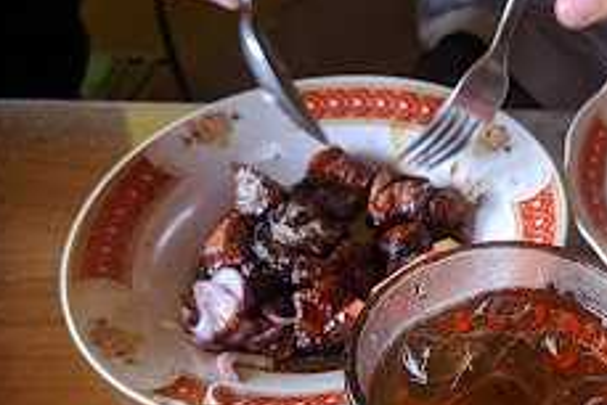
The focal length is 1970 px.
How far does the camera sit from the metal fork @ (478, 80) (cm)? around 79.8 cm
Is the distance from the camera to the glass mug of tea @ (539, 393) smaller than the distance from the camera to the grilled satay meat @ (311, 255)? yes
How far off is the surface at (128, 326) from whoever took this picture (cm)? around 72.8 cm
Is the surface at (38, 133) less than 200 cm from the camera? yes
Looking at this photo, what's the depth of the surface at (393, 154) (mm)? around 806 mm
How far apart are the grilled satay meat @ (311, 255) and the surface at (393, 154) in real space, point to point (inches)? around 2.9 in
